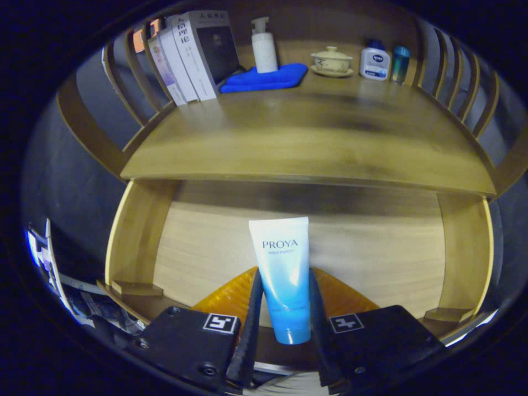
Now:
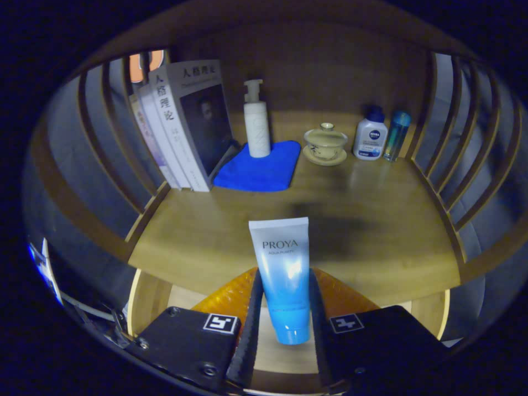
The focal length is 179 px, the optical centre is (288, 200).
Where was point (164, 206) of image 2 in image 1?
[167, 119]
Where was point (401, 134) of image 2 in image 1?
[403, 64]
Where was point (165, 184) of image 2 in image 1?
[170, 103]
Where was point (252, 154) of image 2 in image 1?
[260, 70]
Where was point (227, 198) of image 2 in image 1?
[234, 101]
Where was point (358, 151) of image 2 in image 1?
[364, 70]
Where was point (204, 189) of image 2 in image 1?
[212, 96]
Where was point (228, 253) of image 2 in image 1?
[232, 132]
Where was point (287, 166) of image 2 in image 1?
[295, 75]
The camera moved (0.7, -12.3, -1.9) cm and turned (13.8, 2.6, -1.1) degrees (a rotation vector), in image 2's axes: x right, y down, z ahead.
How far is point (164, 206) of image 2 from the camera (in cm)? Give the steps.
Match in image 1: (167, 119)
Lens distortion: too large to triangulate
Depth by eye ~ 27.7 cm
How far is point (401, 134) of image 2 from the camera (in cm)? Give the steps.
Match in image 1: (403, 64)
Lens distortion: too large to triangulate
Depth by eye ~ 29.8 cm
